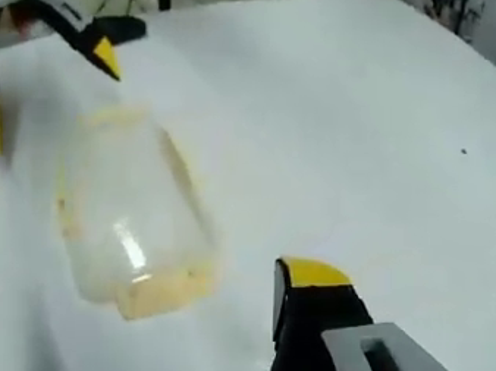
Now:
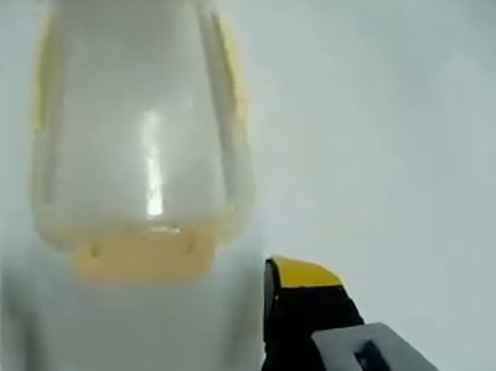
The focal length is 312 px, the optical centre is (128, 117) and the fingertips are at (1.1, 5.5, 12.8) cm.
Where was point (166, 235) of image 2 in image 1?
[175, 274]
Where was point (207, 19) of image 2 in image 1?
[161, 135]
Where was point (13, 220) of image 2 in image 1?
[64, 299]
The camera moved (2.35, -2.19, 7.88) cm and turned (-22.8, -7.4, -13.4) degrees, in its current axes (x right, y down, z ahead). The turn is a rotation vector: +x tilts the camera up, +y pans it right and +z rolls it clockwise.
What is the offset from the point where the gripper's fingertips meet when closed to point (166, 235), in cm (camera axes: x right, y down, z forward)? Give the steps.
Match in image 1: (175, 274)
Lens distortion: too large to triangulate
Depth by eye ≈ 14.3 cm
Right of the camera ≈ 1.8 cm
Down from the camera ≈ 5.7 cm
Offset = (right, down, depth) - fingertips = (1.8, 5.7, 14.3) - (1.1, 5.5, 12.8) = (0.7, 0.2, 1.5) cm
Would closing now pinch that exact spot? no
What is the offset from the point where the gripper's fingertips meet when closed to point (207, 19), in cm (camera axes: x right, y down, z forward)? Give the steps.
Match in image 1: (161, 135)
Lens distortion: small
Without the rotation = (161, 135) rotated by (22.8, 7.4, 13.4) degrees = (215, 20)
Shift in x = 215 - 207 = 8 px, too small to triangulate
Depth by eye ≈ 20.9 cm
Right of the camera ≈ 5.6 cm
Down from the camera ≈ -6.9 cm
Offset = (right, down, depth) - fingertips = (5.6, -6.9, 20.9) - (1.1, 5.5, 12.8) = (4.5, -12.4, 8.1) cm
Would closing now pinch that exact spot? no
